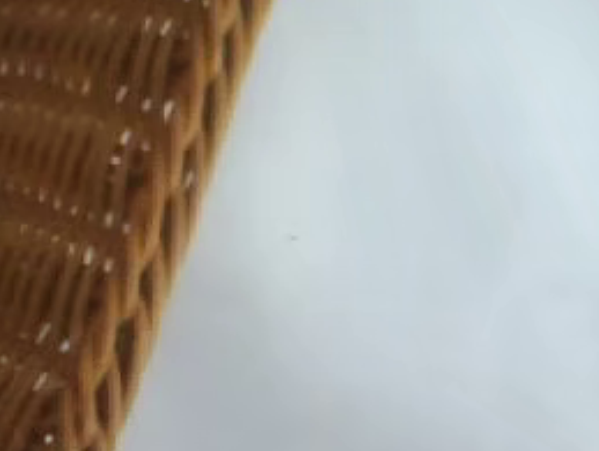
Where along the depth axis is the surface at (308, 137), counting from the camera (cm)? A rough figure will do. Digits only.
37

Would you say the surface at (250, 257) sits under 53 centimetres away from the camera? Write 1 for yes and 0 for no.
1

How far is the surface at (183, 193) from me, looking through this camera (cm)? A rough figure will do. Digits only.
22

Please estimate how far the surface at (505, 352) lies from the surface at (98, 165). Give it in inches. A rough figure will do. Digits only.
10

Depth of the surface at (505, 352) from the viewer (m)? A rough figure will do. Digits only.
0.44

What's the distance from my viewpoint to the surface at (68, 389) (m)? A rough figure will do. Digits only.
0.21

